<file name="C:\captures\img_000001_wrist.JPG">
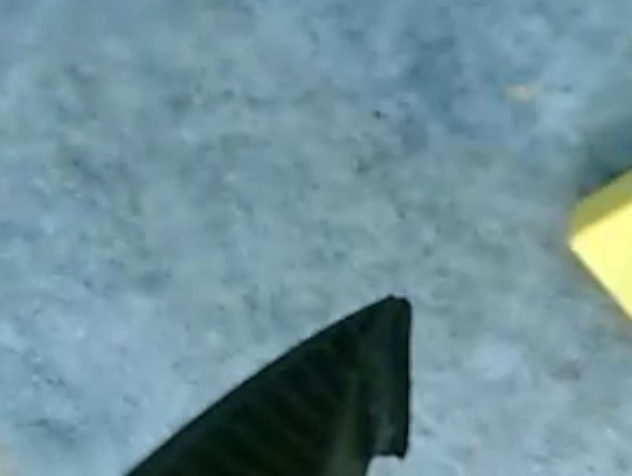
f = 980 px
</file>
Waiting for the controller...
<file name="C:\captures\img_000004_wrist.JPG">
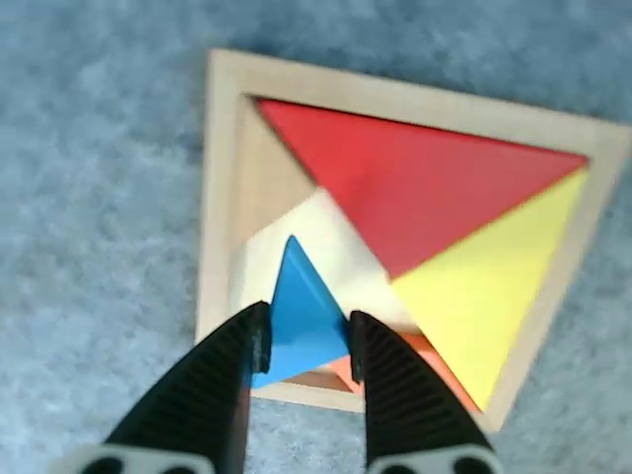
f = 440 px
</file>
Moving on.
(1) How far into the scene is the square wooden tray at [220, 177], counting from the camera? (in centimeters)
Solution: 13.5
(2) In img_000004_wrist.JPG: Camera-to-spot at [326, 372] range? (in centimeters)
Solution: 17.6
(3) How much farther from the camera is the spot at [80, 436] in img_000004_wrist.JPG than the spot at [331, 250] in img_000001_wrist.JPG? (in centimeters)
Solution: 4.0
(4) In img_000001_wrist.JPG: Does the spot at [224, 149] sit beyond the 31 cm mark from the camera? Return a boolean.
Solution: False
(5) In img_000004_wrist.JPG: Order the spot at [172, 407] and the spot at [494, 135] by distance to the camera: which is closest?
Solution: spot at [172, 407]
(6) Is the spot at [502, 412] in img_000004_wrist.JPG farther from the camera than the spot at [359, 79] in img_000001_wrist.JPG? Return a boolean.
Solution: True
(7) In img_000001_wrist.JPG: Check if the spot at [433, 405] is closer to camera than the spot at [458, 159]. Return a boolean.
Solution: False
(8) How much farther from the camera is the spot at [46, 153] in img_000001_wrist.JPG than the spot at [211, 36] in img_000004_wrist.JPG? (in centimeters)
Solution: 3.6
